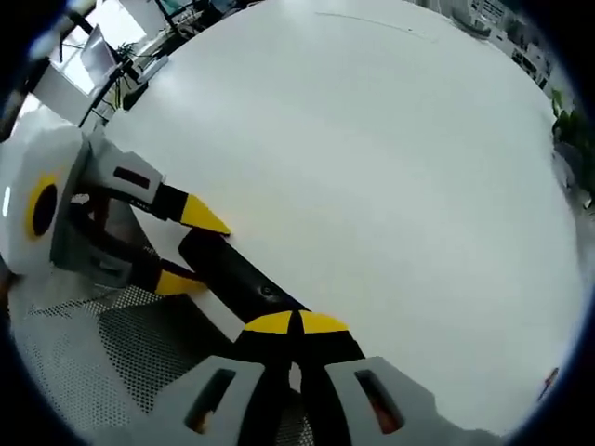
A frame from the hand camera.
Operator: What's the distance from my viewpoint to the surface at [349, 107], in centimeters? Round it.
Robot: roughly 17 cm
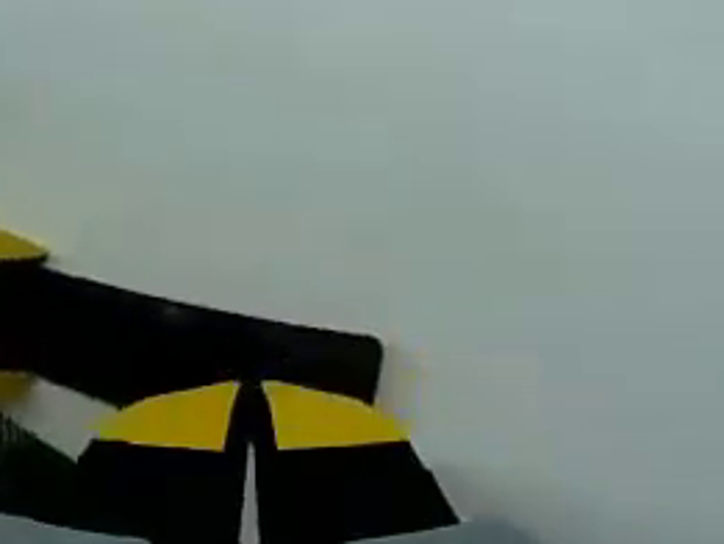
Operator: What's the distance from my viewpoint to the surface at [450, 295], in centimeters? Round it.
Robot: roughly 16 cm
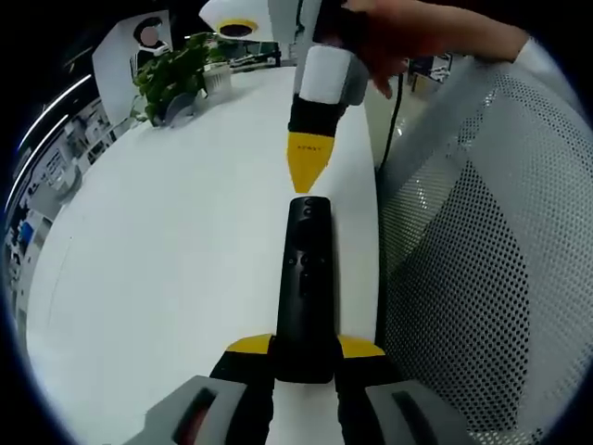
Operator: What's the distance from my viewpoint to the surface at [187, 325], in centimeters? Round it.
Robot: roughly 12 cm
